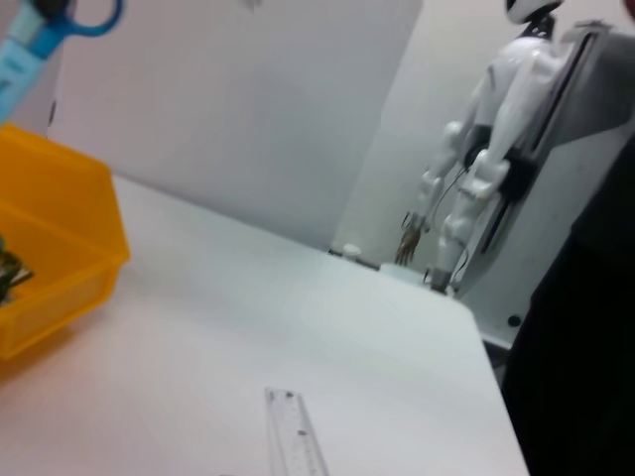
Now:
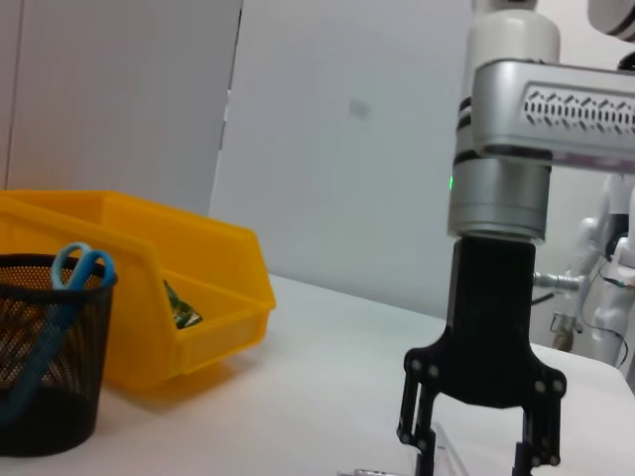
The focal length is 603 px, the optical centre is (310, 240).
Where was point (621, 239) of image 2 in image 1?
[481, 152]
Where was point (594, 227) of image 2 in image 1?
[457, 133]
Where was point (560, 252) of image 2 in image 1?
[422, 152]
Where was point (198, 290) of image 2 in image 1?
[31, 228]
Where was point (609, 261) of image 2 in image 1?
[467, 172]
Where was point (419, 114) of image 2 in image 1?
[314, 18]
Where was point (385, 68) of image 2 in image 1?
out of view
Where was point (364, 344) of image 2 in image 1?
[229, 284]
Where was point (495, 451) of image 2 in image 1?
[355, 429]
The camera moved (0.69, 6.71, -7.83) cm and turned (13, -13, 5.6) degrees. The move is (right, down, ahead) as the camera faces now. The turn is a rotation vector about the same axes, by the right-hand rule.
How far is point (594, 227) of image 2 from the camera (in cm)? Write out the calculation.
Match in image 1: (457, 133)
Lens distortion: small
Without the rotation = (457, 133) rotated by (-13, 13, -5.6) degrees = (604, 246)
Shift in y = 246 − 227 = 19 px
Pixels from centre = 246 − 240 = 6 px
Depth = (focal length × move down − pixels from centre × move ahead) / shift = (603 × 6.71 − 6 × (-7.83)) / 19 = (4046.13 − (-46.98)) / 19 = 4093.11 / 19 = 215.4 cm
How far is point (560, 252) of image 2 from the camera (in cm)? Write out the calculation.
Match in image 1: (422, 152)
Lens distortion: small
Without the rotation = (422, 152) rotated by (-13, 13, -5.6) degrees = (568, 270)
Shift in y = 270 − 252 = 18 px
Pixels from centre = 270 − 240 = 30 px
Depth = (focal length × move down − pixels from centre × move ahead) / shift = (603 × 6.71 − 30 × (-7.83)) / 18 = (4046.13 − (-234.9)) / 18 = 4281.03 / 18 = 237.8 cm
